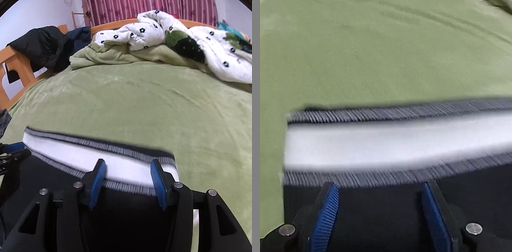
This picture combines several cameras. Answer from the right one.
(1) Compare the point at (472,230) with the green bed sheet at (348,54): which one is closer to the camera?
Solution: the point at (472,230)
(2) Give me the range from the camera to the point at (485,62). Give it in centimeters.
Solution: 29.4 centimeters
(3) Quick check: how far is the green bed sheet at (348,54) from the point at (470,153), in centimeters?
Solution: 19.1 centimeters
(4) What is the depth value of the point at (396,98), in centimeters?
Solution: 22.1 centimeters
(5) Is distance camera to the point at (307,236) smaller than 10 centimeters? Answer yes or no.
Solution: yes
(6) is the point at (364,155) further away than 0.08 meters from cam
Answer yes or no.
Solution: yes
